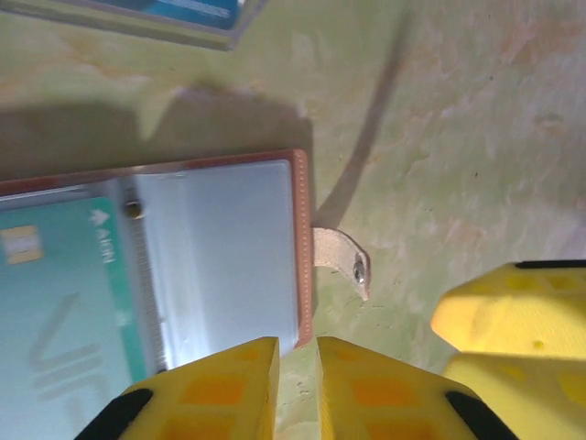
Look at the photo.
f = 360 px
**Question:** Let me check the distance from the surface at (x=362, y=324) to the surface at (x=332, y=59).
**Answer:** From the surface at (x=362, y=324) to the surface at (x=332, y=59) it is 15.8 centimetres.

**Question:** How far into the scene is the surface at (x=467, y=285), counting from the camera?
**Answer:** The estimated depth of the surface at (x=467, y=285) from the camera is 12.5 centimetres.

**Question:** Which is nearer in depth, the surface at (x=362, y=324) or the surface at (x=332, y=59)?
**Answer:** In this photo, of the surface at (x=362, y=324) and the surface at (x=332, y=59), the one closer to the camera is the surface at (x=332, y=59).

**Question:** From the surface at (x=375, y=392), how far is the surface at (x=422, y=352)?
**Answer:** Taking depth into account, the surface at (x=375, y=392) and the surface at (x=422, y=352) are 24.5 centimetres apart.

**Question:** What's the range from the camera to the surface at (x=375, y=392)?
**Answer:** From the lens, the surface at (x=375, y=392) is about 6.9 centimetres away.

